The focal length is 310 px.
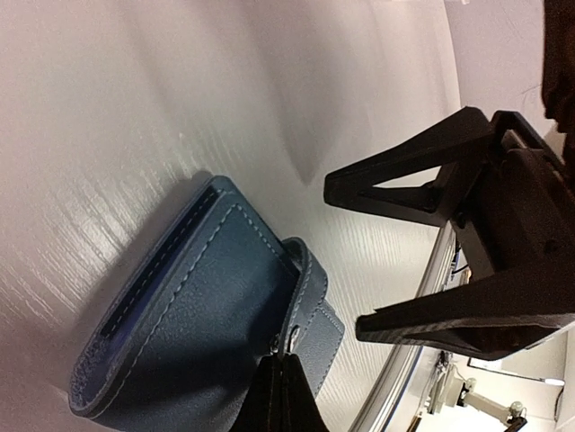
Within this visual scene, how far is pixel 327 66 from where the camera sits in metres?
0.14

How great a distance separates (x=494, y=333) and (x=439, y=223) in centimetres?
7.0

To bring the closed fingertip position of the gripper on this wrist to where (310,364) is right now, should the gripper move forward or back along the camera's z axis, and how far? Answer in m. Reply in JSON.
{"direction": "forward", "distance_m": 0.022}

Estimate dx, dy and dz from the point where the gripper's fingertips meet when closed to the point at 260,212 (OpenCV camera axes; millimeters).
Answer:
(-7, -52, 22)

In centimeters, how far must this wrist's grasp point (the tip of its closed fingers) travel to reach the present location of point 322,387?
10.7

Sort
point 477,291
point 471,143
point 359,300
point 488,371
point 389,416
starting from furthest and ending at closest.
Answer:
point 488,371, point 389,416, point 359,300, point 471,143, point 477,291

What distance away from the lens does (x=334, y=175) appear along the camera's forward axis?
123 millimetres

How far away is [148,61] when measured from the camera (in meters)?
0.07

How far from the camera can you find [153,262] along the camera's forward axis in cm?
7.7

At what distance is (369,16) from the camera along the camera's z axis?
0.17 metres

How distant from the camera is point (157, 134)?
3.11 inches

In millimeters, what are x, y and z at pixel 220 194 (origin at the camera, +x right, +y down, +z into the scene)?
(-16, -4, 83)

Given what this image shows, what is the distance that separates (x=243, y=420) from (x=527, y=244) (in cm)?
11.6

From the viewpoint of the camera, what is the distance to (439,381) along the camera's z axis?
0.72 metres

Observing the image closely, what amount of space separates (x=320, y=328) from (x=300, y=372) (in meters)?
0.04

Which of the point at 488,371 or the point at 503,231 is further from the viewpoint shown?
the point at 488,371

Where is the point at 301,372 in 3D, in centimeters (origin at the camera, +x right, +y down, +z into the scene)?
(0.6, 4.6, 8.0)

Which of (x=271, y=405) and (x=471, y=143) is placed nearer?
(x=271, y=405)

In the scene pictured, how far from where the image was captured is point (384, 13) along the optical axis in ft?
0.64

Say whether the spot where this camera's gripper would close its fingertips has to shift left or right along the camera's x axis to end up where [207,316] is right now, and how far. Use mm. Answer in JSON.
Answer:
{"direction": "left", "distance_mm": 19}

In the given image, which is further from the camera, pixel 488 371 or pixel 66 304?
pixel 488 371

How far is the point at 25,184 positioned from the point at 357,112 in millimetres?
161

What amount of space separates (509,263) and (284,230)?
102 mm

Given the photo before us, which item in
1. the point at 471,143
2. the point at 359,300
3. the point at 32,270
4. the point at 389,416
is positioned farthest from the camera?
the point at 389,416

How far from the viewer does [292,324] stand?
0.316 ft

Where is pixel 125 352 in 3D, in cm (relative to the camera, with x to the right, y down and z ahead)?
(-3.7, 3.4, 6.2)
